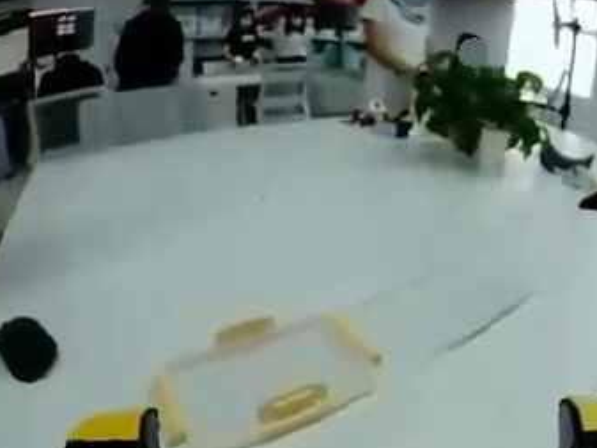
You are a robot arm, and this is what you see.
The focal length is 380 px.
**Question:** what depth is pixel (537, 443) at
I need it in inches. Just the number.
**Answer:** 8.7

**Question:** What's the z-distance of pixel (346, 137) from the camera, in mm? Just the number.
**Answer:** 1106

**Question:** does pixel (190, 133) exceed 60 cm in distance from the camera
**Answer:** yep

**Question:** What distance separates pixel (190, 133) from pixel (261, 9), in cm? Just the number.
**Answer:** 438.4

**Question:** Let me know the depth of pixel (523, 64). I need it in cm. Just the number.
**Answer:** 456.6

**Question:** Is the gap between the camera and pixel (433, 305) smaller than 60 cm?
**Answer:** yep

